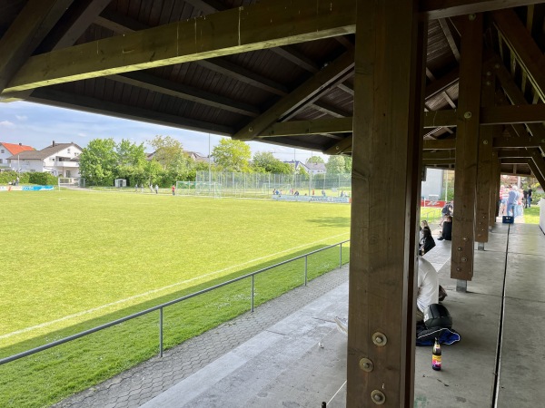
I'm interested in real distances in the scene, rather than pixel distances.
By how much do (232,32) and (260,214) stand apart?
88.9ft

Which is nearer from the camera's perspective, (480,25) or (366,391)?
(366,391)

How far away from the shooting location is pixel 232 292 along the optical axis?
31.8 feet

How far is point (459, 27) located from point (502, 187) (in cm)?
5038

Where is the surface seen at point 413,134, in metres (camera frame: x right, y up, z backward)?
(0.72, 0.36, -2.03)

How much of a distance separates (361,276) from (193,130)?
4056mm

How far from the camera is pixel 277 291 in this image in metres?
9.49

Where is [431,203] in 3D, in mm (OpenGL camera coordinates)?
(16326, 47, -40844)

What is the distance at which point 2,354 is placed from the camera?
636 cm

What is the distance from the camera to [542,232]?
666 inches

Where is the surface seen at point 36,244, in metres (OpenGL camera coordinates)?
(-9.43, -1.62, -15.87)

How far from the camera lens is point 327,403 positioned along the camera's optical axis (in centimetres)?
368

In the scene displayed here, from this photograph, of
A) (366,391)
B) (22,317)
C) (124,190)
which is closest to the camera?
(366,391)

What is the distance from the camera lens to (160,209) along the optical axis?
102 ft

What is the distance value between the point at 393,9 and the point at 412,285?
1.44 metres

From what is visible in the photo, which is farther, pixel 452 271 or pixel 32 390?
pixel 452 271

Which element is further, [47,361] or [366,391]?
[47,361]

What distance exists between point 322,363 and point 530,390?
2141mm

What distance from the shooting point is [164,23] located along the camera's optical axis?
3.77 m

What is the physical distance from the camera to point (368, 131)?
6.58 ft

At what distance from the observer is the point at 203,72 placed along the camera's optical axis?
187 inches

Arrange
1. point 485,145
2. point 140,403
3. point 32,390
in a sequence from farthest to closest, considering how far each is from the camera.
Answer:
point 485,145
point 32,390
point 140,403

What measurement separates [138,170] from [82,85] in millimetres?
65844
